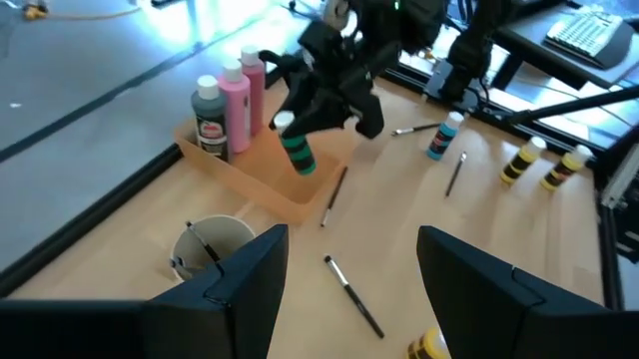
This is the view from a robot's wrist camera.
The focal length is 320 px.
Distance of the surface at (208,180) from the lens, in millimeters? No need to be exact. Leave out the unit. 531
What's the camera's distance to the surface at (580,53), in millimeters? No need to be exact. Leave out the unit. 909
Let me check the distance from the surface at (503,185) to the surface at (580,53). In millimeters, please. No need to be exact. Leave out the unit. 596
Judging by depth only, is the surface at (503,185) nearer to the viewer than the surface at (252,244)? No.
